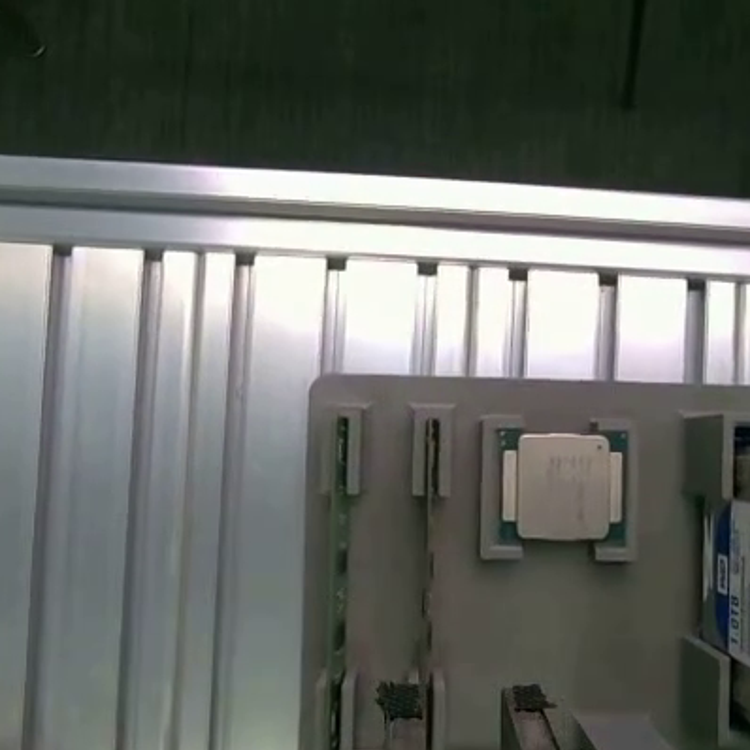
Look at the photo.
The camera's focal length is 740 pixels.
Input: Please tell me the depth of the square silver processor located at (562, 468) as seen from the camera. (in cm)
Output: I'd estimate 30.1 centimeters.
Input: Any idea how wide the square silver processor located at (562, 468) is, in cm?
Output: About 3.8 centimeters across.
